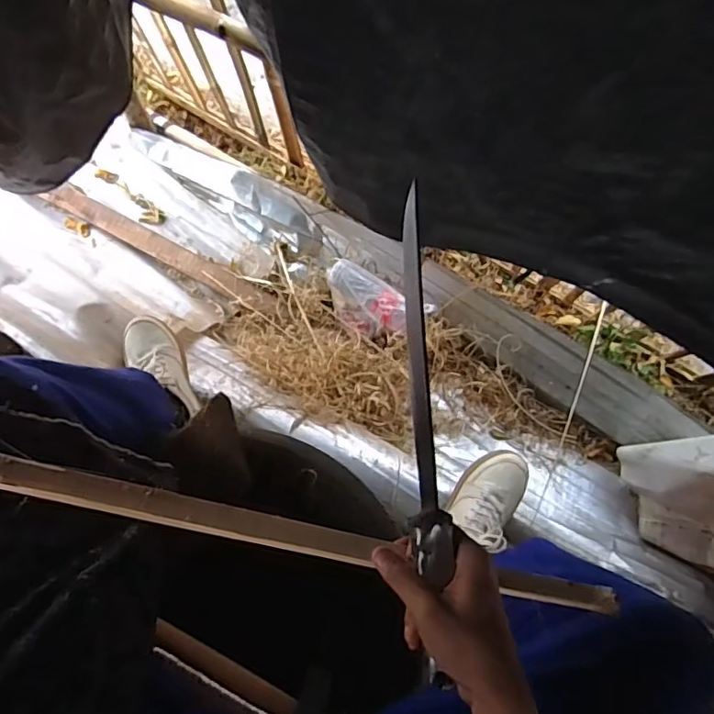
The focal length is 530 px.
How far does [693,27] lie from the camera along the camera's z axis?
35.2cm

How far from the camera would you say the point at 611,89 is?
1.378ft

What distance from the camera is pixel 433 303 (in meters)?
1.132

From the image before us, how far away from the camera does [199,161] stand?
1.170m

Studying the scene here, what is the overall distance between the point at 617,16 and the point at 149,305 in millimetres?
980

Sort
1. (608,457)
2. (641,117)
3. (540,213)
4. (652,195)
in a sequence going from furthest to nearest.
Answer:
(608,457) → (540,213) → (652,195) → (641,117)

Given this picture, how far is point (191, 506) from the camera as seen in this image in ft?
1.228

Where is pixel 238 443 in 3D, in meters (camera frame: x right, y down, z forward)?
(-0.157, 0.114, 0.705)

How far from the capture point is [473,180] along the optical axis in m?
0.567

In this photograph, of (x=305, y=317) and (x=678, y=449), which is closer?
(x=678, y=449)

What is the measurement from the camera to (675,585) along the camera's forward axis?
0.907 meters

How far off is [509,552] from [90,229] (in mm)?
1137

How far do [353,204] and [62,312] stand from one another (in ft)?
2.292

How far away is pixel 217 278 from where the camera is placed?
46.32 inches

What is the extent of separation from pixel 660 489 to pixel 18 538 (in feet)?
3.170

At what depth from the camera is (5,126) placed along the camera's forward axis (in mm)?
767

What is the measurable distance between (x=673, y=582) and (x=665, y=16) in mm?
893

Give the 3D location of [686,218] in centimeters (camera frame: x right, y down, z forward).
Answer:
(31.3, -13.1, 50.8)

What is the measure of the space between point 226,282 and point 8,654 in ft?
2.878

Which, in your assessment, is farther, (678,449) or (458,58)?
(678,449)

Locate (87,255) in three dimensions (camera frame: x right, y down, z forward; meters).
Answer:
(-0.604, -0.228, 1.200)

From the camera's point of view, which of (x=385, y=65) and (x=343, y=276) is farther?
(x=343, y=276)

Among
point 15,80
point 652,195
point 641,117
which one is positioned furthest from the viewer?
point 15,80
